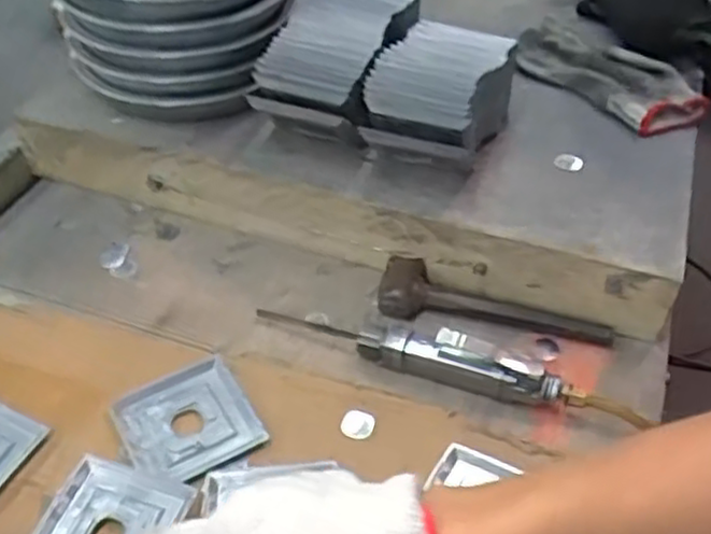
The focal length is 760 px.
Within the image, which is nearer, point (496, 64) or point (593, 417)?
point (593, 417)

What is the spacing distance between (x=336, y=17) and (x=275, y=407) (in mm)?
351

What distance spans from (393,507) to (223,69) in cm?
46.3

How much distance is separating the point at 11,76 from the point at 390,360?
0.559 meters

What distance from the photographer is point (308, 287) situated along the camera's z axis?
658 mm

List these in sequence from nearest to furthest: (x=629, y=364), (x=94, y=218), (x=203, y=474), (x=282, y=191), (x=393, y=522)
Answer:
1. (x=393, y=522)
2. (x=203, y=474)
3. (x=629, y=364)
4. (x=282, y=191)
5. (x=94, y=218)

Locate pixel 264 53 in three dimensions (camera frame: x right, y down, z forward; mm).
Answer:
(-80, -187, 674)

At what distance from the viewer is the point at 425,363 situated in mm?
572

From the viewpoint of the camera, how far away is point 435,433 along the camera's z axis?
21.56 inches

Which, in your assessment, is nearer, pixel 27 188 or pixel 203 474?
pixel 203 474

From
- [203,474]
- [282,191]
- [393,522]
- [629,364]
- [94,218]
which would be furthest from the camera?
[94,218]

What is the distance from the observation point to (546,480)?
13.15 inches

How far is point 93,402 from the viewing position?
56.8 centimetres

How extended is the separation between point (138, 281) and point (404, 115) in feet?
0.889

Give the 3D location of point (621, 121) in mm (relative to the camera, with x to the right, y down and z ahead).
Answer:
(242, -133, 694)

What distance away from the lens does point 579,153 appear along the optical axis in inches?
26.09

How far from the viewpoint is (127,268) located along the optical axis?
674 millimetres

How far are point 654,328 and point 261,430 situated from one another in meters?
0.312

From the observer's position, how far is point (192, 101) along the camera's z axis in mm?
691

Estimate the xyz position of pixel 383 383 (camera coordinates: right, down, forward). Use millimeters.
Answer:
(21, 89, 580)

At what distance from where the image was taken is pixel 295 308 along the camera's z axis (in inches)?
25.38

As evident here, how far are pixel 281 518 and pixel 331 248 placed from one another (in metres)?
0.361

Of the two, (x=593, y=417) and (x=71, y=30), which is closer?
(x=593, y=417)
